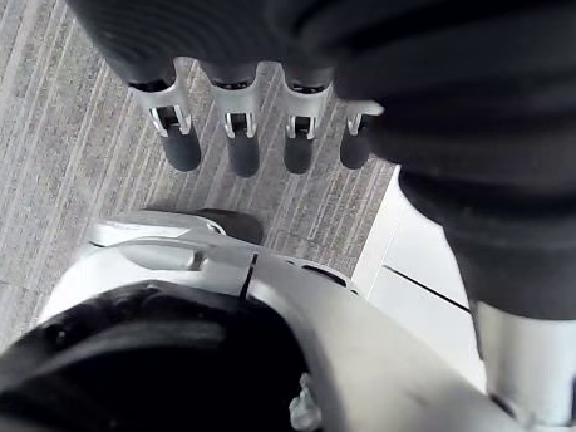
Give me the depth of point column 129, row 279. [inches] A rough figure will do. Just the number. 5
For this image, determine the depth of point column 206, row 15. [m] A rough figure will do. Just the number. 0.07
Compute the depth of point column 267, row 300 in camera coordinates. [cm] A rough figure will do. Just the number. 10
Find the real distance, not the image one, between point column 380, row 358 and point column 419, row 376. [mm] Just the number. 9
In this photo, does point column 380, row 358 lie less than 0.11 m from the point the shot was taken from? Yes.
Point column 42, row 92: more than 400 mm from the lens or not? Yes.
